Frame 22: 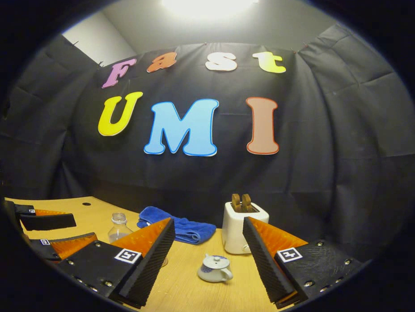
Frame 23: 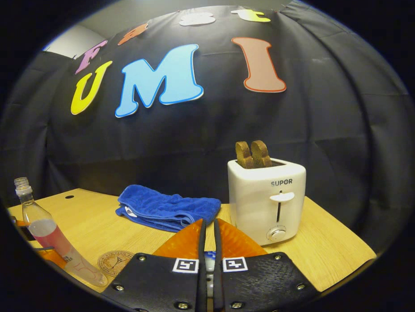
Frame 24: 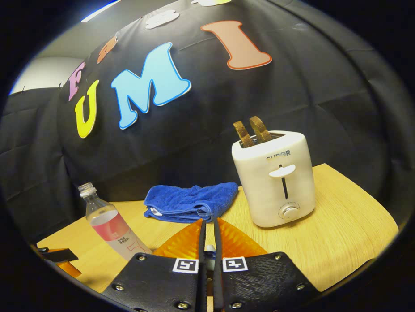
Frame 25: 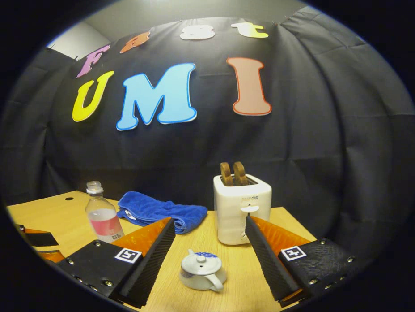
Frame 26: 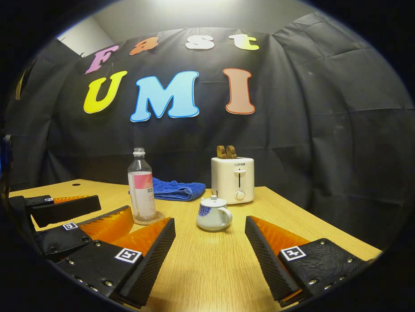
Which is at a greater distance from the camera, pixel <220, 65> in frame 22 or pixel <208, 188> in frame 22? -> Pixel <220, 65> in frame 22.
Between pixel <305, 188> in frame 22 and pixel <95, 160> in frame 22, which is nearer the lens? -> Pixel <305, 188> in frame 22.
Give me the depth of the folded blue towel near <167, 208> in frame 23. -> 35.0 cm.
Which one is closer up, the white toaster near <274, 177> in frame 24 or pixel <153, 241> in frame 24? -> The white toaster near <274, 177> in frame 24.
